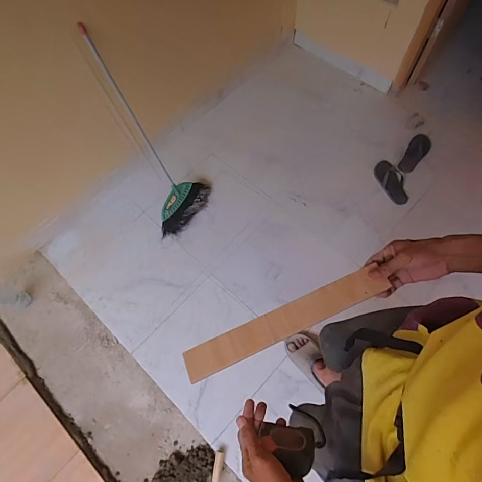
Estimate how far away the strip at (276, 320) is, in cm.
62.3
